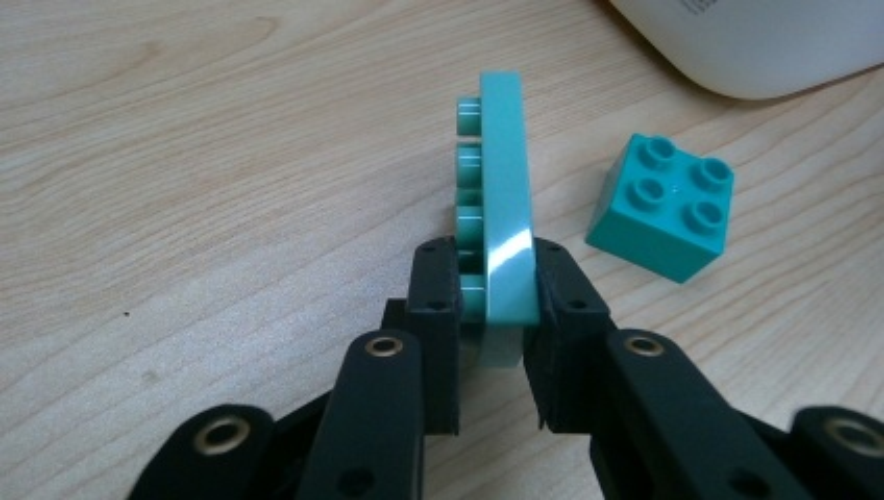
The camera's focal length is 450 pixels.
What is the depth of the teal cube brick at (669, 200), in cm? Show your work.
Real size ≈ 3.6 cm
Edge pixels: (644, 265), (689, 152)
Size in the image = √((689 − 644)² + (265 − 152)²) = 122 px
Distance = focal length × real size / size in the image = 450 × 3.6 / 122 = 13.3 cm
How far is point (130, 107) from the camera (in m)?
0.144
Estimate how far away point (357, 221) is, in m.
0.133
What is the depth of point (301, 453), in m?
0.065
